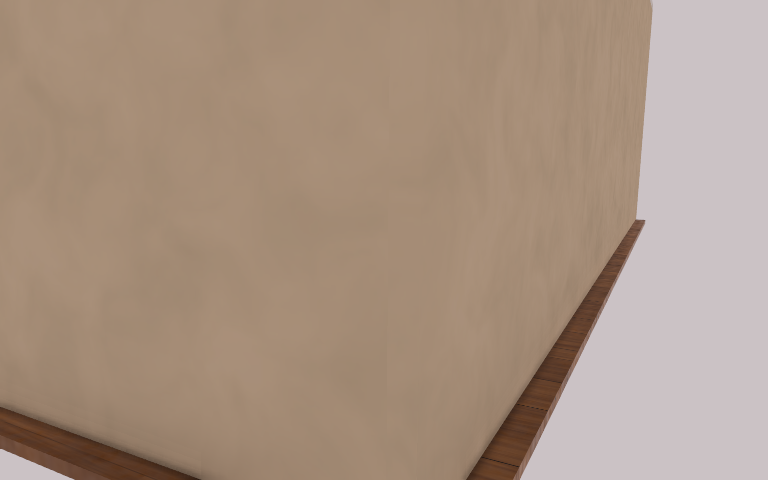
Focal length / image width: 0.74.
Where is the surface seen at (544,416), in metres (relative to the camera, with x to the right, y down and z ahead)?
(0.577, 0.634, 2.047)

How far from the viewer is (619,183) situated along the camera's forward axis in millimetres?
5183

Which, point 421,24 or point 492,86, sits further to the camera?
point 492,86

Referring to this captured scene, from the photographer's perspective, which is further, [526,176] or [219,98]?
[526,176]

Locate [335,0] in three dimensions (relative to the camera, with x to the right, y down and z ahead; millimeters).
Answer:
(-105, -516, 1228)

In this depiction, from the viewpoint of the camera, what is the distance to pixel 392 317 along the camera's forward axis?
4.182 feet

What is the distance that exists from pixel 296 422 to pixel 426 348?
0.41 m

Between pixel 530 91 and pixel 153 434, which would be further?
pixel 530 91

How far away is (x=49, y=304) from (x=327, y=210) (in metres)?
1.14

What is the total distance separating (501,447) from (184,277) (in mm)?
1117

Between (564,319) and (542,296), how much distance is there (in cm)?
66.3

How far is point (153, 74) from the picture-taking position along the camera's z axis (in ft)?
4.94

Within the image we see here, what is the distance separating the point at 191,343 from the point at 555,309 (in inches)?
70.54

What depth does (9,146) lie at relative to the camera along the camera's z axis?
6.041 feet

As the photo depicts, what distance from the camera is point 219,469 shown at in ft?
5.26

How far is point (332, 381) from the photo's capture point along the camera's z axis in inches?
54.20

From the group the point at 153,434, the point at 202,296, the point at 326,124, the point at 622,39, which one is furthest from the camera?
the point at 622,39

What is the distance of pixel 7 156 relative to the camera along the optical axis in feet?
6.08

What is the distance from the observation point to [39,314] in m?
1.90

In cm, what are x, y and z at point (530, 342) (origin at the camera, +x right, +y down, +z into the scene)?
(59.0, 41.3, 229.5)

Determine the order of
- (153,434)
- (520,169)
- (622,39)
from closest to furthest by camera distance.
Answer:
1. (153,434)
2. (520,169)
3. (622,39)

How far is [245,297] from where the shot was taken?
1.47m

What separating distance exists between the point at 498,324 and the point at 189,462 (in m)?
1.02
